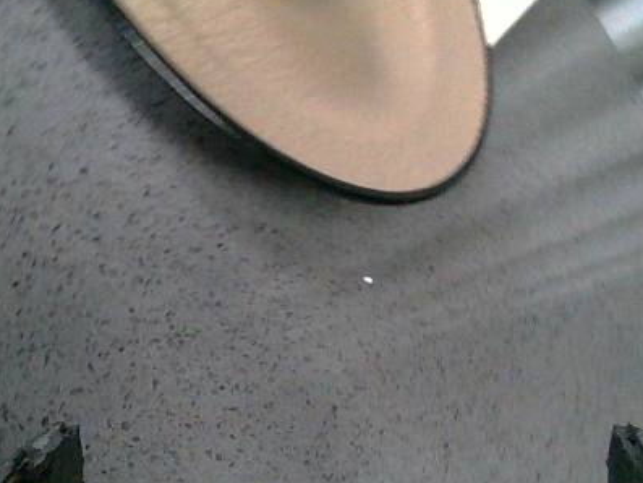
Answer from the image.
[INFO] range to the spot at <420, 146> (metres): 0.264
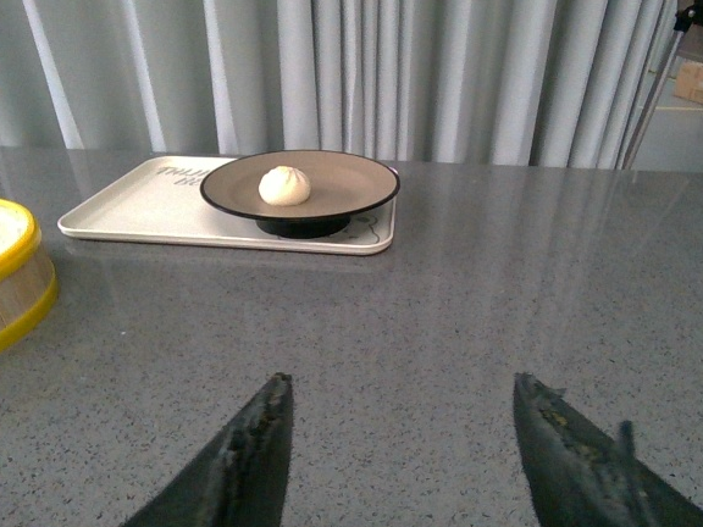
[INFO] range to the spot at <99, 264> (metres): 0.490
